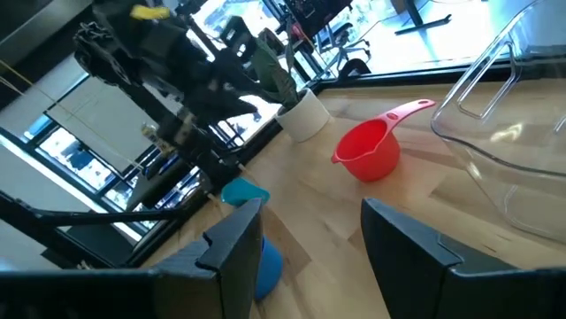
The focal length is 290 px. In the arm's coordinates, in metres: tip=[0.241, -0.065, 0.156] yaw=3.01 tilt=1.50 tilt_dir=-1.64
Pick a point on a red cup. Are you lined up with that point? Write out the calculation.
Red cup: pixel (358, 145)
Where the gripper would land, going straight down: below the image
Gap right in the image ~ 0.012 m
Gap up in the image ~ 0.277 m
Image right, in the arm's axes = (cos(yaw), sin(yaw)) = (cos(3.01), sin(3.01)) = (-0.991, 0.131)
Image up, in the arm's axes = (-sin(yaw), cos(yaw)) = (-0.131, -0.991)
Move = gap right * image right + gap up * image up = 0.012 * (-0.991, 0.131) + 0.277 * (-0.131, -0.991) = (-0.048, -0.273) m
Goal = tip + move = (0.241, -0.065) + (-0.048, -0.273) = (0.193, -0.338) m
Distance to move = sqrt((-0.048)**2 + (-0.273)**2) = 0.277 m
Lined up (within 0.02 m)? 0.277 >= 0.02, so no
